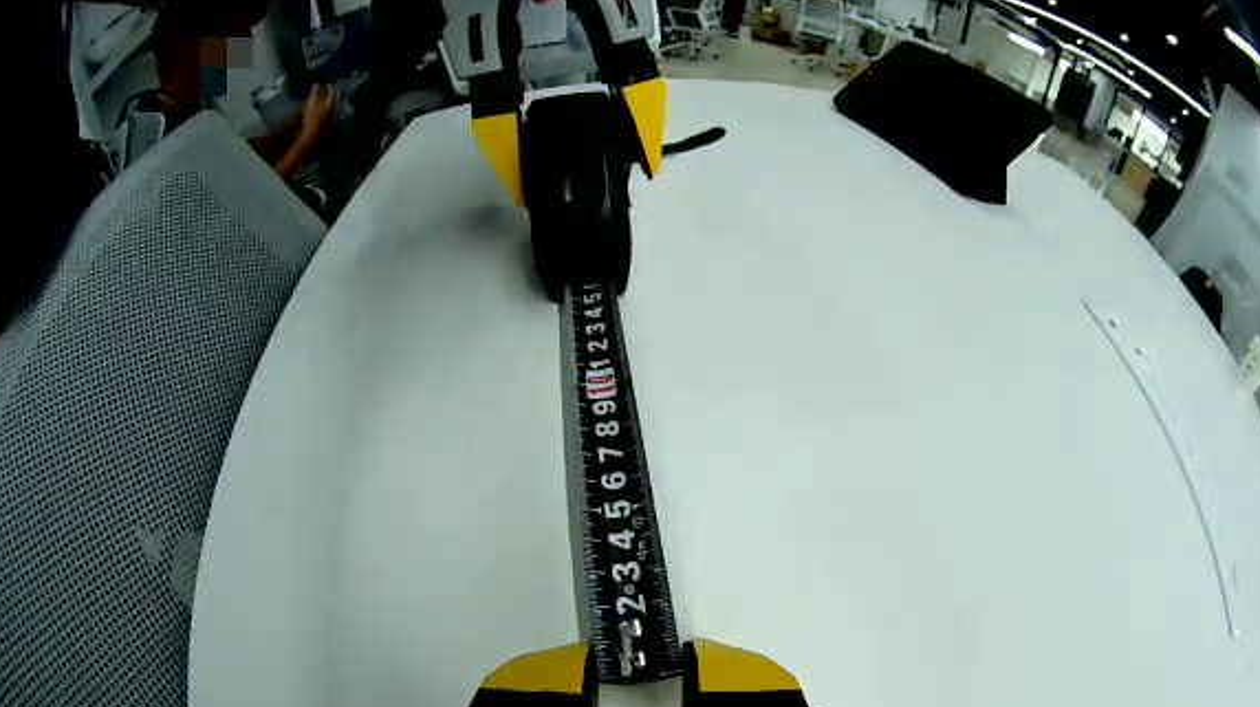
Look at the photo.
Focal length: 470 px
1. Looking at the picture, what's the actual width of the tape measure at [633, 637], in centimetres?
2.6 cm.
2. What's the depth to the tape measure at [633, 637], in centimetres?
11.7 cm.
